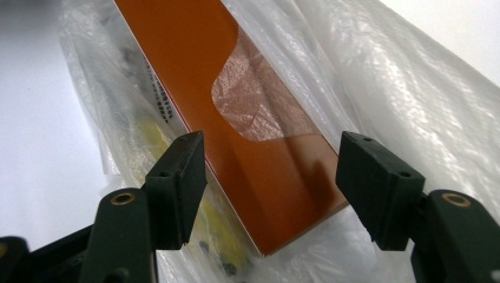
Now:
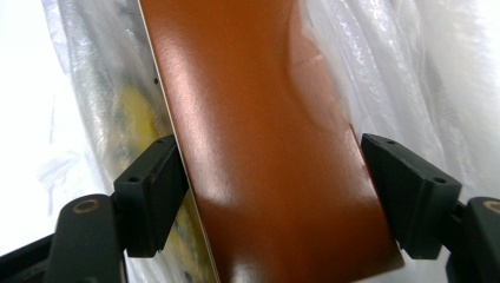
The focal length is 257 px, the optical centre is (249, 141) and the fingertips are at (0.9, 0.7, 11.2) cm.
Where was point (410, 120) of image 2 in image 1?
[340, 126]
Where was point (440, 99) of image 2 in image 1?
[359, 115]
